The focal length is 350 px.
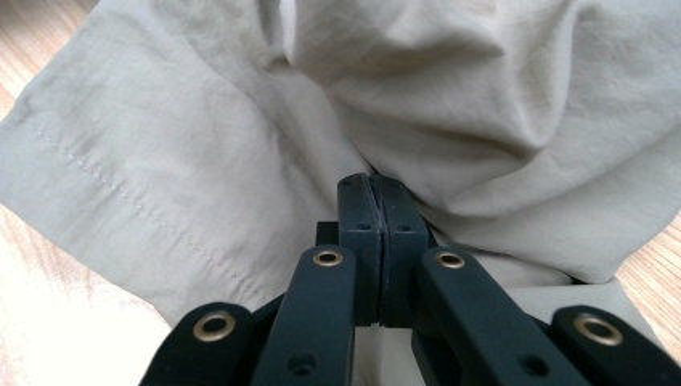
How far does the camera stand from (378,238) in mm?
81

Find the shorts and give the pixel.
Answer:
(448, 121)

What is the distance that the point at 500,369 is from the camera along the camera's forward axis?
0.047 meters

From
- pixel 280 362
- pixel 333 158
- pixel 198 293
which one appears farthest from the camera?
pixel 333 158

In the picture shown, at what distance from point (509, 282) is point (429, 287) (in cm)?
6.4

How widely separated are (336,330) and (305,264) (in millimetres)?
19

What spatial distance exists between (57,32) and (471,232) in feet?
0.705

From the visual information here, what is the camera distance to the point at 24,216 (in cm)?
11.0

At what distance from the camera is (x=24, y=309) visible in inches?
4.60

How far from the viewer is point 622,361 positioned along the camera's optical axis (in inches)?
1.96

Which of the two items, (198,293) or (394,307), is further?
(198,293)

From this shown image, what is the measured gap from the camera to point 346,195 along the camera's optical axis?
9.6cm

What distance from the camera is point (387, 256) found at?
0.080m

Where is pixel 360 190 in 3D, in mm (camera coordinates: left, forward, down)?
(-6, 100, -1)

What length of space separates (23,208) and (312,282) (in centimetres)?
10.8

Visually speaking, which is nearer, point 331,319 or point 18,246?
point 331,319

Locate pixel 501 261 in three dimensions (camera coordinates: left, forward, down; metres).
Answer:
(-0.055, 0.118, 0.023)

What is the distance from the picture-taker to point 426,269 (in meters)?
0.071
